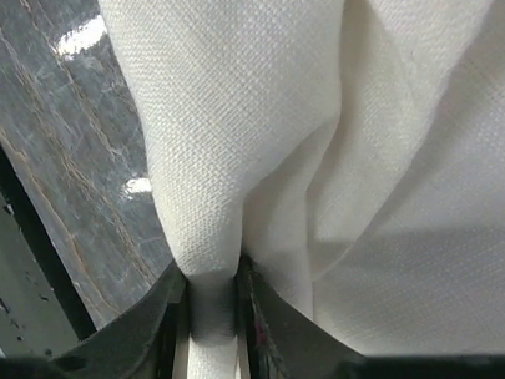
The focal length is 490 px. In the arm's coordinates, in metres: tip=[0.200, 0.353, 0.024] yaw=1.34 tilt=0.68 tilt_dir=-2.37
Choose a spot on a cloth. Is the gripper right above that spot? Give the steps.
Cloth: pixel (375, 86)
Spot straight below the gripper: (238, 248)
Gap right in the picture ≈ 0.038 m
Gap up in the picture ≈ 0.061 m
Picture right, in the arm's axes = (cos(yaw), sin(yaw)) = (cos(1.34), sin(1.34)) = (0.229, 0.973)
Picture up, in the arm's axes = (-sin(yaw), cos(yaw)) = (-0.973, 0.229)
Move = gap right · picture right + gap up · picture up = 0.038 · (0.229, 0.973) + 0.061 · (-0.973, 0.229) = (-0.051, 0.051) m
Goal = tip + move = (0.200, 0.353) + (-0.051, 0.051) = (0.149, 0.404) m
Distance to move = √((-0.051)² + 0.051²) = 0.072 m
Lined up (within 0.02 m)? 0.072 ≥ 0.02, so no
